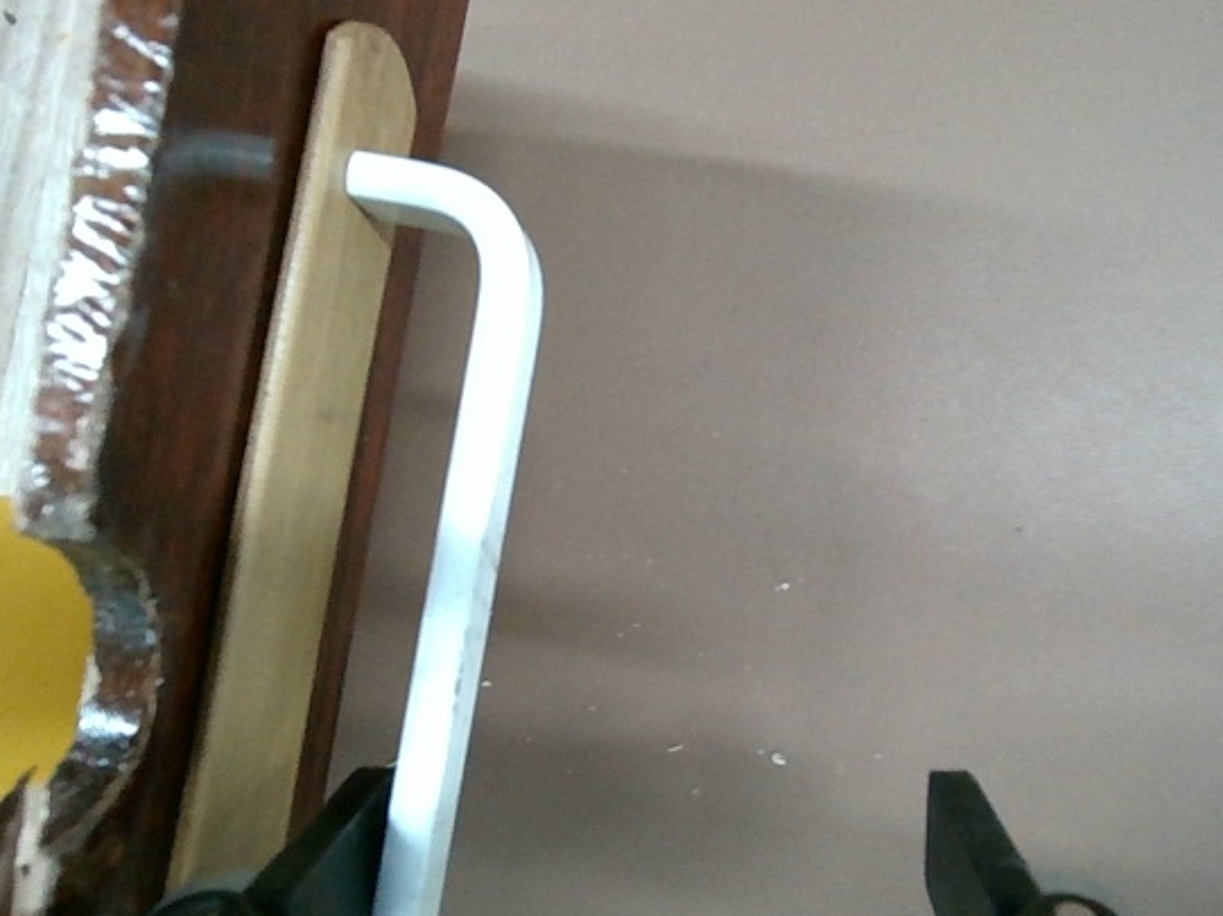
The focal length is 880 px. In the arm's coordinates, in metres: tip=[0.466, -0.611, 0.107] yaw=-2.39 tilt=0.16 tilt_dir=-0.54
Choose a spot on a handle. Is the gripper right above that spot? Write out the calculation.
Handle: pixel (480, 500)
Spot straight below the gripper: (708, 703)
Offset right in the picture ≈ -0.024 m
Offset up in the picture ≈ 0.058 m
Picture right, in the arm's axes = (cos(yaw), sin(yaw)) = (cos(-2.39), sin(-2.39)) = (-0.731, -0.683)
Picture up, in the arm's axes = (-sin(yaw), cos(yaw)) = (0.683, -0.731)
Move = offset right × picture right + offset up × picture up = -0.024 × (-0.731, -0.683) + 0.058 × (0.683, -0.731) = (0.057, -0.026) m
Target = tip + move = (0.466, -0.611) + (0.057, -0.026) = (0.523, -0.637) m
Distance to move = √(0.057² + (-0.026)²) = 0.063 m
Lined up (within 0.02 m)? 0.063 ≥ 0.02, so no
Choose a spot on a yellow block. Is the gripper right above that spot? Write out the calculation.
Yellow block: pixel (28, 657)
Spot straight below the gripper: (708, 703)
Offset right in the picture ≈ -0.089 m
Offset up in the picture ≈ 0.037 m
Picture right, in the arm's axes = (cos(yaw), sin(yaw)) = (cos(-2.39), sin(-2.39)) = (-0.731, -0.683)
Picture up, in the arm's axes = (-sin(yaw), cos(yaw)) = (0.683, -0.731)
Move = offset right × picture right + offset up × picture up = -0.089 × (-0.731, -0.683) + 0.037 × (0.683, -0.731) = (0.090, 0.034) m
Target = tip + move = (0.466, -0.611) + (0.090, 0.034) = (0.556, -0.577) m
Distance to move = √(0.090² + 0.034²) = 0.096 m
Lined up (within 0.02 m)? 0.096 ≥ 0.02, so no
